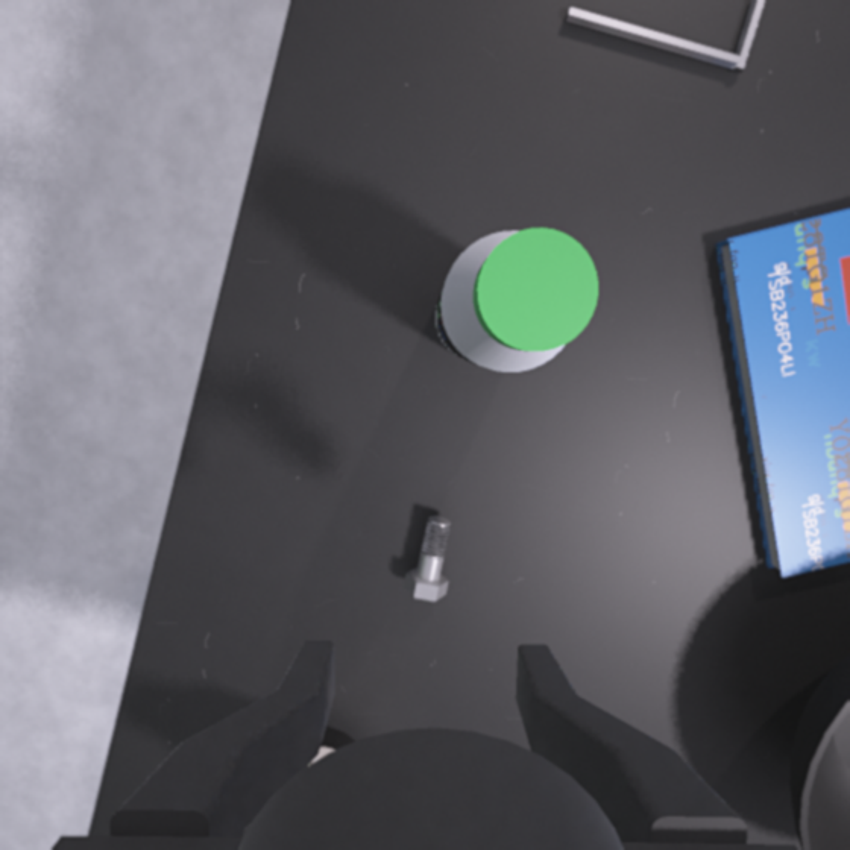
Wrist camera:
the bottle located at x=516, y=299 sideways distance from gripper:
2.2 centimetres to the right.
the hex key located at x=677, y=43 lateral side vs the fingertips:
Right.
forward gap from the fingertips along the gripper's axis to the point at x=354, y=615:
11.8 centimetres.
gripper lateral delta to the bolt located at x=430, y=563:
0.3 centimetres to the right.
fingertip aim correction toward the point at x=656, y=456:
11.8 centimetres to the right, 4.8 centimetres up.
